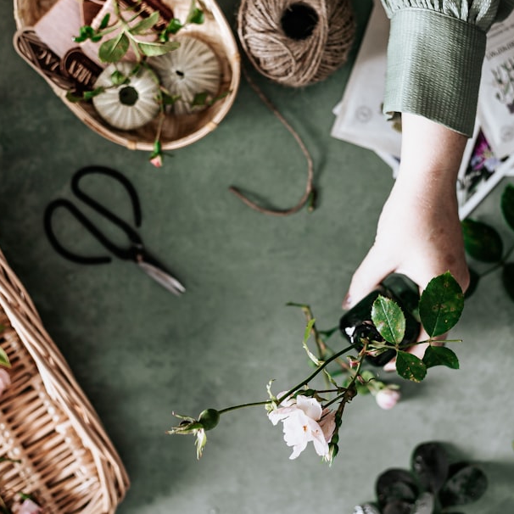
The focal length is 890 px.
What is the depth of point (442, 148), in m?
0.73
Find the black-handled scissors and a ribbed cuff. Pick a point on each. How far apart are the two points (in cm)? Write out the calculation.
Black-handled scissors: at (104, 240), depth ~ 87.2 cm
Ribbed cuff: at (434, 68), depth ~ 71.9 cm
Difference across the image ~ 32.8 cm
Depth difference = 87.2 - 71.9 = 15.3 cm
Straight-line distance = sqrt(difference across the image**2 + depth difference**2) = sqrt(32.8**2 + 15.3**2) = 36.2 cm
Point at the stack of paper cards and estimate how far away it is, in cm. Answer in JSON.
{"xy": [502, 101], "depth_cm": 88.6}
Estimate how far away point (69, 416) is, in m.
0.82
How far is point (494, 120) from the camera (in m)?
0.89
